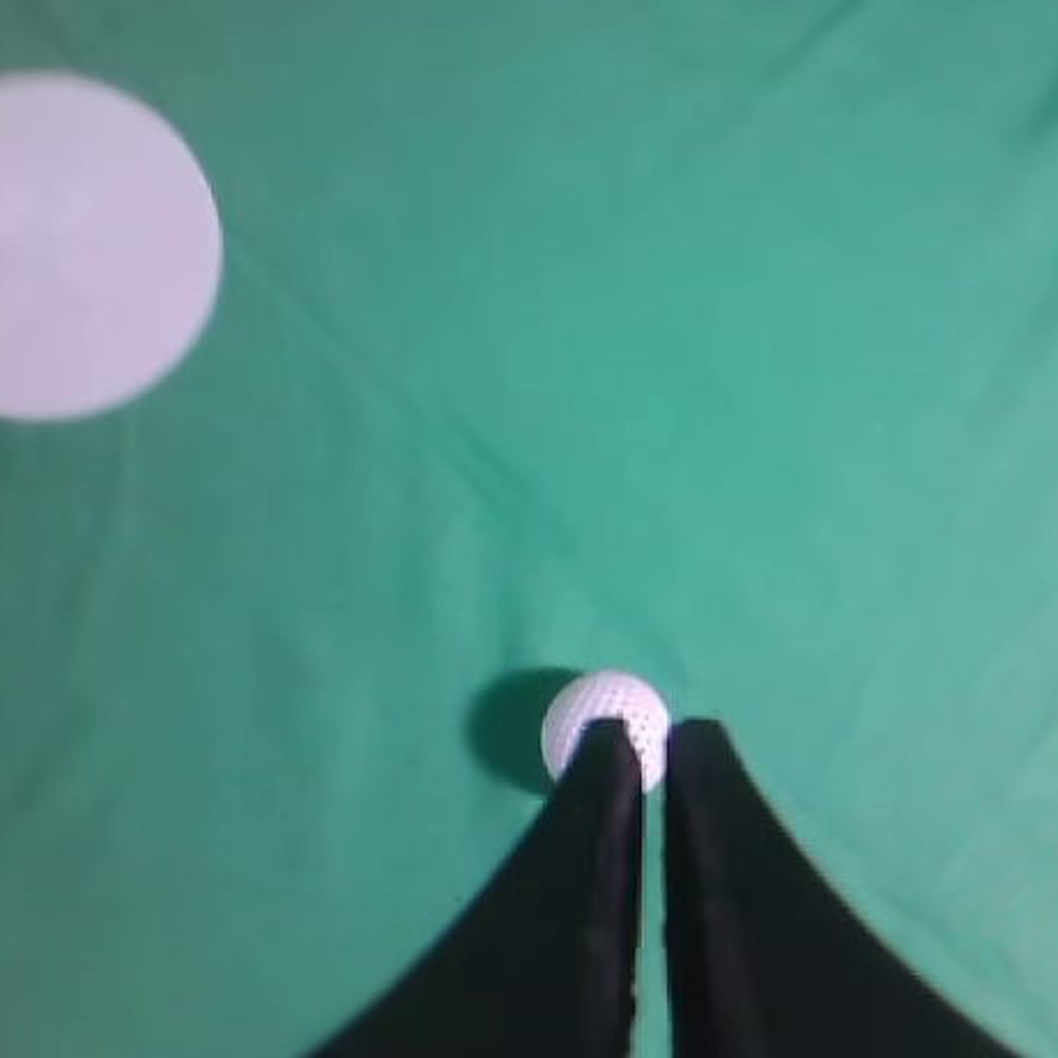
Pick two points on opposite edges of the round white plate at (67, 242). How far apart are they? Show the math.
True size ≈ 13.4 cm
Opposite edges: (67, 74), (67, 417)
Size in the image = 417 - 74 = 343 px
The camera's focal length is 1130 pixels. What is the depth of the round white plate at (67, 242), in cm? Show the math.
Distance = focal length * true size / size in the image = 1130 * 13.4 / 343 = 44.1 cm
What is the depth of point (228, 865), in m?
0.370
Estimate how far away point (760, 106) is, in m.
0.437
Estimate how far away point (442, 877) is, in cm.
36.8
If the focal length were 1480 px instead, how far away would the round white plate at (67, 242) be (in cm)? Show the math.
Distance = focal length * true size / size in the image = 1480 * 13.4 / 343 = 57.8 cm
